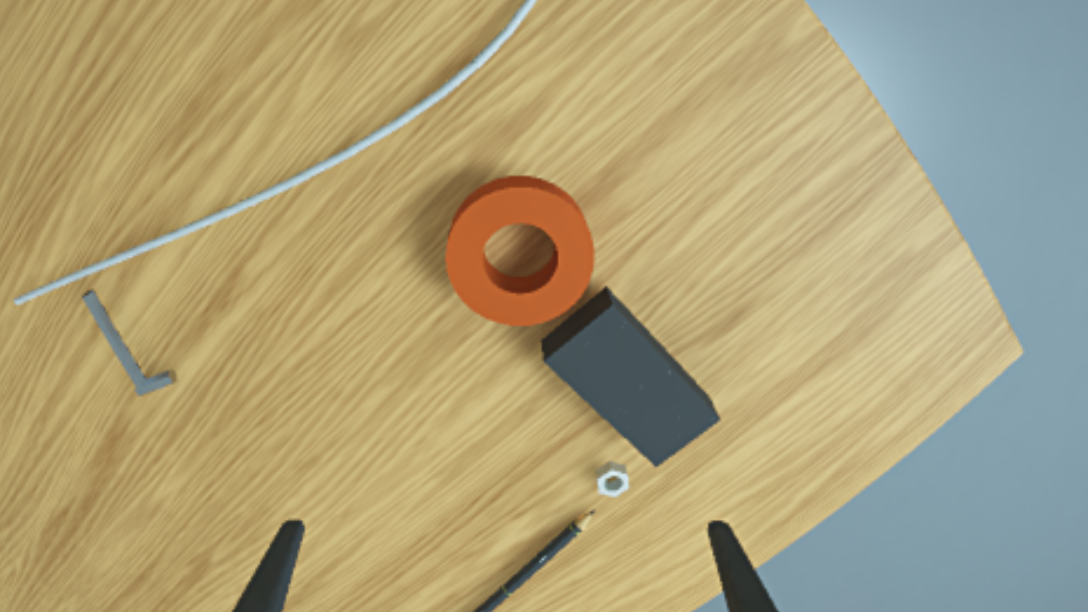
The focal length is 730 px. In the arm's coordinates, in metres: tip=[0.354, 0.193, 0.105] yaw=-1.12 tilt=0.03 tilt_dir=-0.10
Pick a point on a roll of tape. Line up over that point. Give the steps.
Roll of tape: at (531, 289)
Going straight down, the gripper lands at: (499, 229)
Gap right in the picture: about 0.014 m
Gap up in the picture: about -0.022 m
Picture right, in the arm's axes = (cos(yaw), sin(yaw)) = (cos(-1.12), sin(-1.12)) = (0.436, -0.900)
Picture up, in the arm's axes = (-sin(yaw), cos(yaw)) = (0.900, 0.436)
Move = gap right * picture right + gap up * picture up = 0.014 * (0.436, -0.900) + (-0.022) * (0.900, 0.436) = (-0.014, -0.022) m
Goal = tip + move = (0.354, 0.193) + (-0.014, -0.022) = (0.340, 0.171) m
Distance to move = sqrt((-0.014)^2 + (-0.022)^2) = 0.026 m
Lined up to begin with (within 0.02 m)? 0.026 >= 0.02, so no
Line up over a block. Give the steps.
Block: at (629, 378)
Going straight down, the gripper lands at: (499, 229)
Gap right in the picture: about 0.060 m
Gap up in the picture: about -0.065 m
Picture right, in the arm's axes = (cos(yaw), sin(yaw)) = (cos(-1.12), sin(-1.12)) = (0.436, -0.900)
Picture up, in the arm's axes = (-sin(yaw), cos(yaw)) = (0.900, 0.436)
Move = gap right * picture right + gap up * picture up = 0.060 * (0.436, -0.900) + (-0.065) * (0.900, 0.436) = (-0.032, -0.082) m
Goal = tip + move = (0.354, 0.193) + (-0.032, -0.082) = (0.322, 0.111) m
Distance to move = sqrt((-0.032)^2 + (-0.082)^2) = 0.088 m
Lined up to begin with (within 0.02 m)? 0.088 >= 0.02, so no
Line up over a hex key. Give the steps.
Hex key: at (125, 352)
Going straight down, the gripper lands at: (499, 229)
Gap right in the picture: about -0.191 m
Gap up in the picture: about -0.060 m
Picture right, in the arm's axes = (cos(yaw), sin(yaw)) = (cos(-1.12), sin(-1.12)) = (0.436, -0.900)
Picture up, in the arm's axes = (-sin(yaw), cos(yaw)) = (0.900, 0.436)
Move = gap right * picture right + gap up * picture up = -0.191 * (0.436, -0.900) + (-0.060) * (0.900, 0.436) = (-0.137, 0.146) m
Goal = tip + move = (0.354, 0.193) + (-0.137, 0.146) = (0.217, 0.339) m
Distance to move = sqrt((-0.137)^2 + 0.146^2) = 0.200 m
Lined up to begin with (within 0.02 m)? 0.200 >= 0.02, so no
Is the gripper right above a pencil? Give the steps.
Pencil: at (517, 580)
Going straight down, the gripper lands at: (499, 229)
Gap right in the picture: about 0.011 m
Gap up in the picture: about -0.210 m
Picture right, in the arm's axes = (cos(yaw), sin(yaw)) = (cos(-1.12), sin(-1.12)) = (0.436, -0.900)
Picture up, in the arm's axes = (-sin(yaw), cos(yaw)) = (0.900, 0.436)
Move = gap right * picture right + gap up * picture up = 0.011 * (0.436, -0.900) + (-0.210) * (0.900, 0.436) = (-0.184, -0.101) m
Goal = tip + move = (0.354, 0.193) + (-0.184, -0.101) = (0.170, 0.092) m
Distance to move = sqrt((-0.184)^2 + (-0.101)^2) = 0.210 m
Lined up (within 0.02 m)? 0.210 >= 0.02, so no
